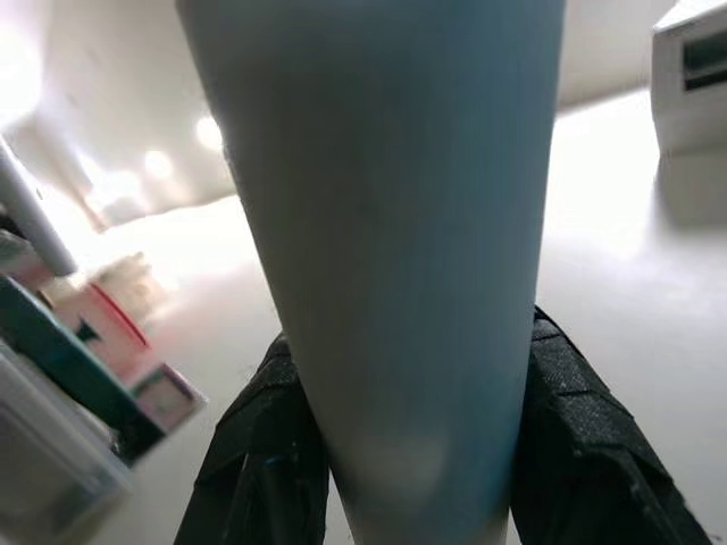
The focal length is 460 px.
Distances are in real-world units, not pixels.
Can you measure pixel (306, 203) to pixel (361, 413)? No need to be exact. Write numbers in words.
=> three centimetres
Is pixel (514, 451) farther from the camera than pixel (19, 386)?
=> no
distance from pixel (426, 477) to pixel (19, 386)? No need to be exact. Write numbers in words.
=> sixty-four centimetres
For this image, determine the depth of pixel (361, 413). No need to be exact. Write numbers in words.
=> six centimetres
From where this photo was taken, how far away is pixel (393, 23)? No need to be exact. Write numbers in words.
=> five centimetres
